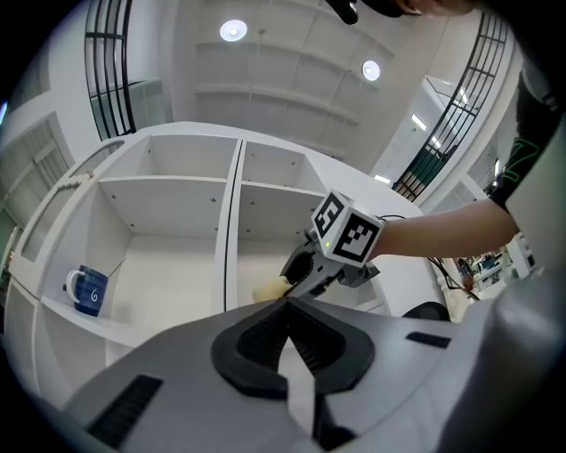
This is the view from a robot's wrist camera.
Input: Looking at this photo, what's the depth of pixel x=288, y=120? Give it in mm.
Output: 2950
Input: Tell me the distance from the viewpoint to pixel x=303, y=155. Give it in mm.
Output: 556
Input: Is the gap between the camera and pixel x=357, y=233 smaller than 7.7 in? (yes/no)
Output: Yes
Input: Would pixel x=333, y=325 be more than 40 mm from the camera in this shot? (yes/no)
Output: Yes
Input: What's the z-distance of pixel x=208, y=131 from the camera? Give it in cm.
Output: 120.8
